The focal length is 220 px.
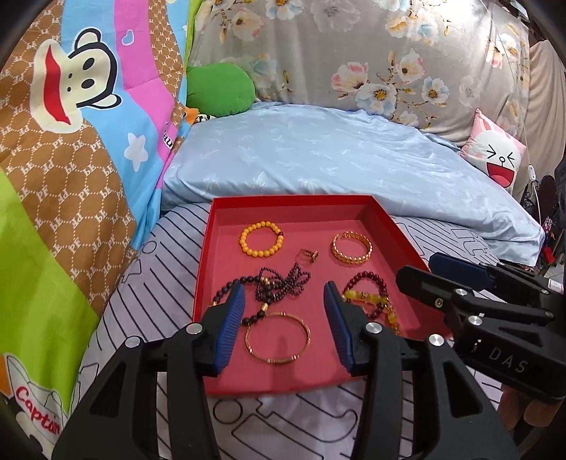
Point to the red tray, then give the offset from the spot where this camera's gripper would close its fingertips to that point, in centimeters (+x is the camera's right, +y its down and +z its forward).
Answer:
[283, 207], offset (0.1, -6.6, 17.3)

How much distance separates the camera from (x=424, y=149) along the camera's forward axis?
0.678 meters

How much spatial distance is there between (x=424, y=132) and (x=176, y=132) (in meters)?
1.157

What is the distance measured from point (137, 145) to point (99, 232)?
0.503 feet

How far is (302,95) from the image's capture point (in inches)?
35.08

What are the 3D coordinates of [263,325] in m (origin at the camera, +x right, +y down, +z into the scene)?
(-0.019, 0.092, 0.197)

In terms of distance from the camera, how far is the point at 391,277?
0.248 meters

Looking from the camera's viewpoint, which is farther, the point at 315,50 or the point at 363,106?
the point at 363,106

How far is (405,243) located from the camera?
237 millimetres

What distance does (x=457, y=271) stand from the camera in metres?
0.121

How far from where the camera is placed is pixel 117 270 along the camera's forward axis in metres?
0.217

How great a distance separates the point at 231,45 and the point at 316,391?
45.48 inches

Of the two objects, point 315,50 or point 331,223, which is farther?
point 315,50

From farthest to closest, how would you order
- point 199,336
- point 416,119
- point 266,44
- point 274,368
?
point 416,119 > point 266,44 > point 274,368 > point 199,336

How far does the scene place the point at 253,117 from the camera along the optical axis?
2.393 feet

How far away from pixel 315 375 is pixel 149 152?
15.30 inches

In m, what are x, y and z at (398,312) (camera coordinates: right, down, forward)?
(0.131, 0.093, 0.208)

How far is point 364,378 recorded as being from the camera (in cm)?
15.3
